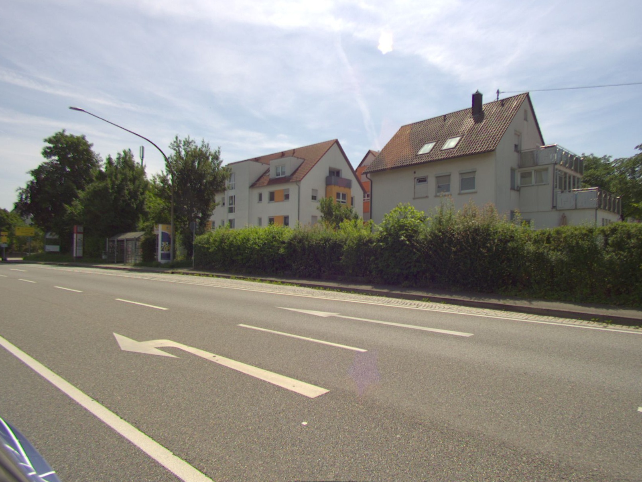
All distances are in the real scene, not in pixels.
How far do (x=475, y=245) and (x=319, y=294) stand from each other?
4.89 metres

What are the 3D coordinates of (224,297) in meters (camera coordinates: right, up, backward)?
(-2.92, -1.65, -12.17)

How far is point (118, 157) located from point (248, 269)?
1030 inches

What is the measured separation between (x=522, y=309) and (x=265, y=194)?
3899 centimetres

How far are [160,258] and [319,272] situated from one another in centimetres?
1763

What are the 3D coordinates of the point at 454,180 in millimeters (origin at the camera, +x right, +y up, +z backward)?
(9109, 3948, -26919)

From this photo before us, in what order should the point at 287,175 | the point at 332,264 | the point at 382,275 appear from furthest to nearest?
1. the point at 287,175
2. the point at 332,264
3. the point at 382,275

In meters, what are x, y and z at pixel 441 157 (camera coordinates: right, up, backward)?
(8.28, 5.56, -27.19)

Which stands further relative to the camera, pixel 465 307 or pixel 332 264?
pixel 332 264

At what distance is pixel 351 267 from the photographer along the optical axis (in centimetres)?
1528

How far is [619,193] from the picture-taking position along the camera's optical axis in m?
36.3

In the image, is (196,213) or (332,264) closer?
(332,264)

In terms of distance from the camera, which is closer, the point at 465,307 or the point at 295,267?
the point at 465,307

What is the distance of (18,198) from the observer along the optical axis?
44.8 meters

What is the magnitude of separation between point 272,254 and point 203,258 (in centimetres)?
768

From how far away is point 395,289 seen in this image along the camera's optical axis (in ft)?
40.5

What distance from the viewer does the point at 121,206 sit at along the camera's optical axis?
123 feet

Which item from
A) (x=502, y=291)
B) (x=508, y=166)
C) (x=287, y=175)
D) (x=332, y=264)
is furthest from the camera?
(x=287, y=175)

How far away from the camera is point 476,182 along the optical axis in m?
25.7

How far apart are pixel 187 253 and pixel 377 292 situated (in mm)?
22113

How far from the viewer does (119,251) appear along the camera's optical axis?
3941cm

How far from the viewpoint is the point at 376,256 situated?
14.5 m

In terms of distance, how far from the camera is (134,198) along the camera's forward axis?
3870 centimetres
